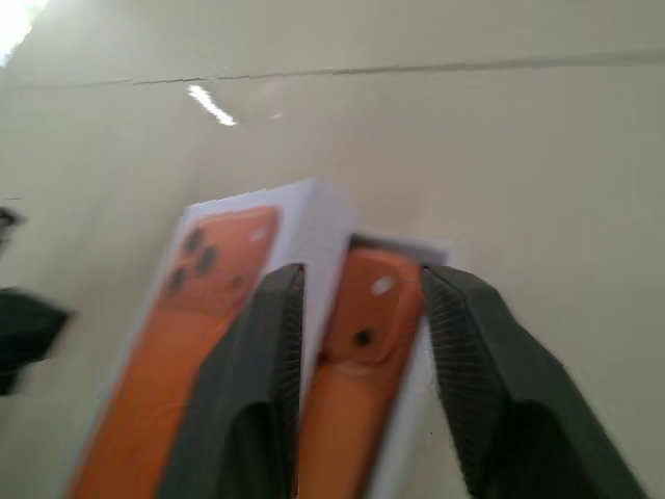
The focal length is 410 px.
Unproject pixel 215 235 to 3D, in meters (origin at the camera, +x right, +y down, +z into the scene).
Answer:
(-0.049, -0.005, 0.179)

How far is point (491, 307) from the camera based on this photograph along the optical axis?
72 millimetres

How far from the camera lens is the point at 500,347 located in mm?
64

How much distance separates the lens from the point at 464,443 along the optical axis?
71 mm

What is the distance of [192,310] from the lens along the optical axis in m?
0.166

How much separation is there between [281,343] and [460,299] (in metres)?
0.033

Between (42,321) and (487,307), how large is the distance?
0.159 meters

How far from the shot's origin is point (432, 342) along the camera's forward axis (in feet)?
0.293

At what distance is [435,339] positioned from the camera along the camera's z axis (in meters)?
0.088

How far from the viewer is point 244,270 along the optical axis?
0.157m

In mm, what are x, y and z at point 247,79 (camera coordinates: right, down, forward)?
(-60, -127, 308)

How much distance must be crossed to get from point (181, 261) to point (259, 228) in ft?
0.154

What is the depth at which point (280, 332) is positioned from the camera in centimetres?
6.9

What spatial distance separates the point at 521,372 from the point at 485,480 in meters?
0.020

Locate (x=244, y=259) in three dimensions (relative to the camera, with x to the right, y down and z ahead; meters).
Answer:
(-0.032, 0.004, 0.160)

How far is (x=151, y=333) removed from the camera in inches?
6.93
